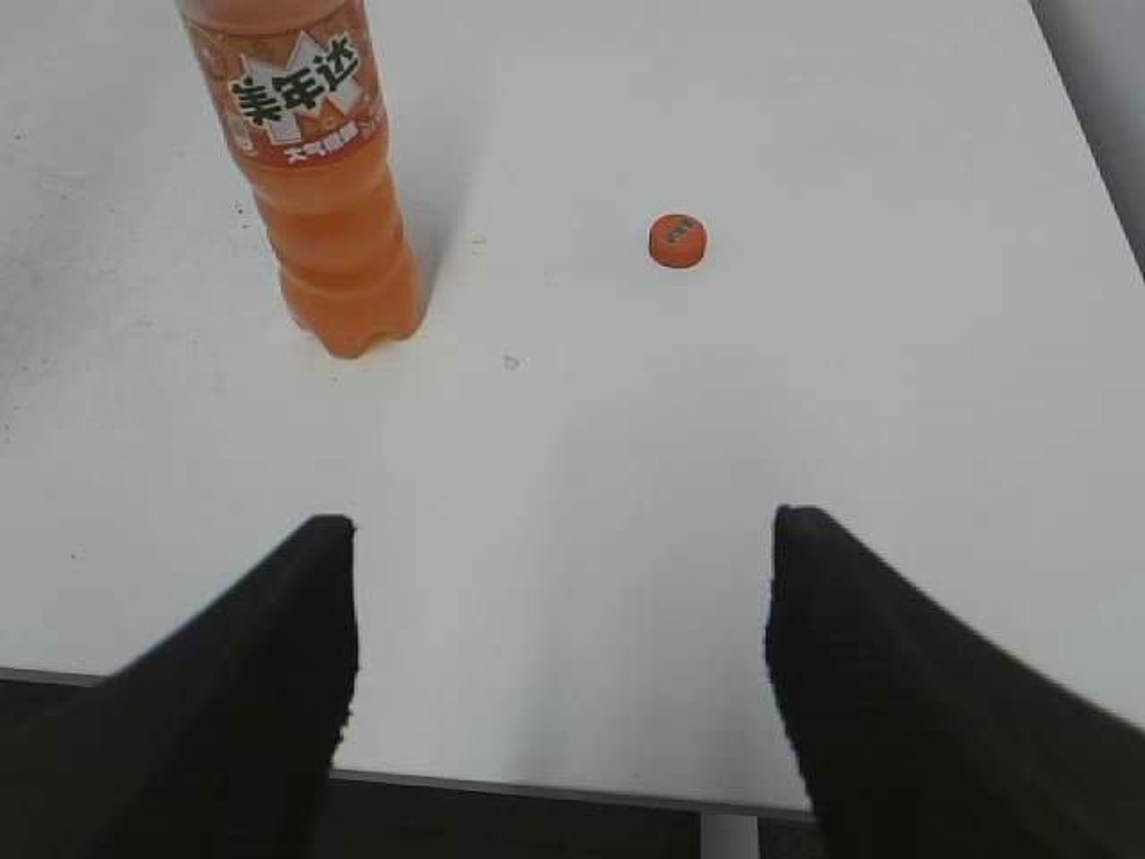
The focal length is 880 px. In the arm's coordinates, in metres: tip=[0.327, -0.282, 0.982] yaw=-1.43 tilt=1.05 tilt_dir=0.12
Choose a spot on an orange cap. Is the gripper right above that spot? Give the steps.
Orange cap: at (677, 242)
Spot straight below the gripper: (530, 848)
Gap right in the picture ≈ 0.072 m
Gap up in the picture ≈ 0.278 m
Picture right, in the arm's axes = (cos(yaw), sin(yaw)) = (cos(-1.43), sin(-1.43)) = (0.140, -0.990)
Picture up, in the arm's axes = (-sin(yaw), cos(yaw)) = (0.990, 0.140)
Move = gap right × picture right + gap up × picture up = 0.072 × (0.140, -0.990) + 0.278 × (0.990, 0.140) = (0.285, -0.032) m
Target = tip + move = (0.327, -0.282) + (0.285, -0.032) = (0.612, -0.314) m
Length of the move = √(0.285² + (-0.032)²) = 0.287 m
Lined up (within 0.02 m)? 0.287 ≥ 0.02, so no
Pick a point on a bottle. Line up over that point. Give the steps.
Bottle: at (288, 63)
Spot straight below the gripper: (530, 848)
Gap right in the picture ≈ -0.086 m
Gap up in the picture ≈ 0.212 m
Picture right, in the arm's axes = (cos(yaw), sin(yaw)) = (cos(-1.43), sin(-1.43)) = (0.140, -0.990)
Picture up, in the arm's axes = (-sin(yaw), cos(yaw)) = (0.990, 0.140)
Move = gap right × picture right + gap up × picture up = -0.086 × (0.140, -0.990) + 0.212 × (0.990, 0.140) = (0.198, 0.115) m
Target = tip + move = (0.327, -0.282) + (0.198, 0.115) = (0.525, -0.167) m
Length of the move = √(0.198² + 0.115²) = 0.229 m
Lined up before moving (within 0.02 m)? 0.229 ≥ 0.02, so no
